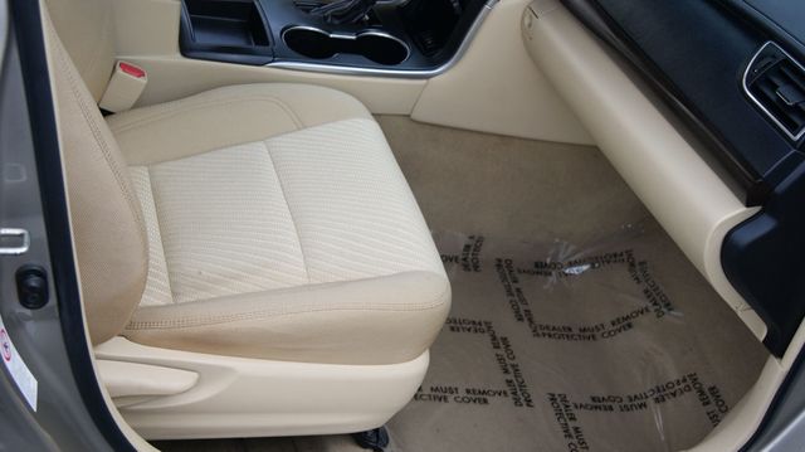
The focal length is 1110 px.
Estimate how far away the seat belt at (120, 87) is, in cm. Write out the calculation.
Edges: (131, 63), (109, 113)
Actual span ≈ 7.6 cm
Span in pixels = √((131 - 109)² + (113 - 63)²) = 55 px
Distance from the camera = focal length · actual span / span in pixels = 1110 · 7.6 / 55 = 153.4 cm
